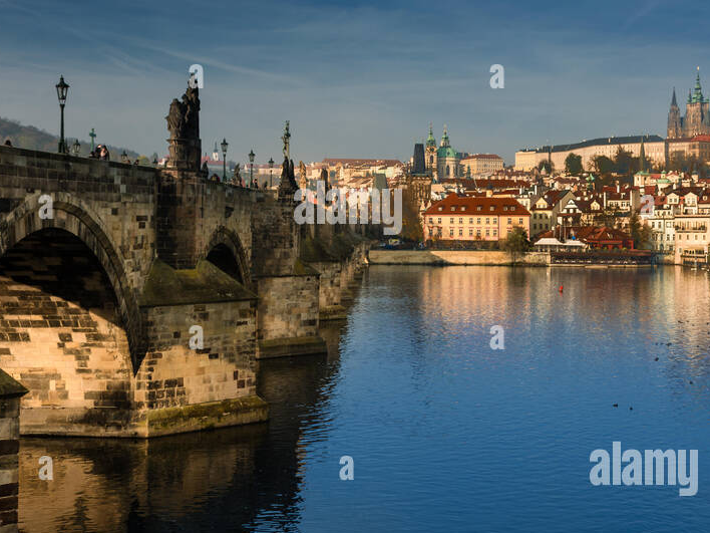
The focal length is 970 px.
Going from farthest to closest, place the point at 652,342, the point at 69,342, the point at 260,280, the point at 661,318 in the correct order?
the point at 661,318 → the point at 652,342 → the point at 260,280 → the point at 69,342

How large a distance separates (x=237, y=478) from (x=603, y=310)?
190ft

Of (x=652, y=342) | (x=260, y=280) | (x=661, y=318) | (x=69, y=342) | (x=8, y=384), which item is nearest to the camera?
(x=8, y=384)

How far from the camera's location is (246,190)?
4499 centimetres

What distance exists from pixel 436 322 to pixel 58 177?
49.0 meters

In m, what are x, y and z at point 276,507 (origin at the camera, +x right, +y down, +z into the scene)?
(-2.03, 6.19, 24.98)

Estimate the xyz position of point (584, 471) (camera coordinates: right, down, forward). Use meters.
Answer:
(6.93, 6.19, 29.45)

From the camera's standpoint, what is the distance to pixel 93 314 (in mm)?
28915

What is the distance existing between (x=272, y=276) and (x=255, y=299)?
701 inches

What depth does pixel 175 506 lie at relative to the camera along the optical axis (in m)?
24.4

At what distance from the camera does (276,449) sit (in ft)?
101

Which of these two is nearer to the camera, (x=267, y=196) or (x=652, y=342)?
(x=267, y=196)

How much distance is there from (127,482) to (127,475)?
627mm

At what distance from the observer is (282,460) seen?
29428mm

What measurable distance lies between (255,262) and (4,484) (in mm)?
35505

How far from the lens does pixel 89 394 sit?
3010 cm

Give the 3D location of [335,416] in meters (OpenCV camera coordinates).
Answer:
(-0.74, 5.65, 36.69)

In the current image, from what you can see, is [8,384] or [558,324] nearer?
[8,384]

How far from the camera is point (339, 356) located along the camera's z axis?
172 ft

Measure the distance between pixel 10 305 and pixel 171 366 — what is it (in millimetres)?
5225

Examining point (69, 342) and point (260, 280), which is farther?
point (260, 280)

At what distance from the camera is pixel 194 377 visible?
31.2m

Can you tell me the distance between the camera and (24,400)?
30490 millimetres
